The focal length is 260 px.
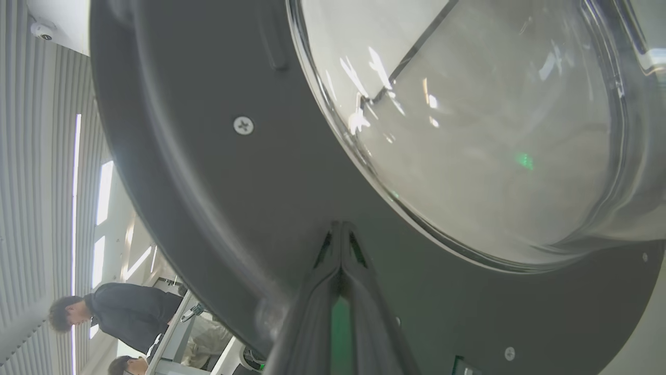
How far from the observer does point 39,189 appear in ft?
5.764

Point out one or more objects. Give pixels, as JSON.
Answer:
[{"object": "glass bowl", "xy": [468, 129]}]
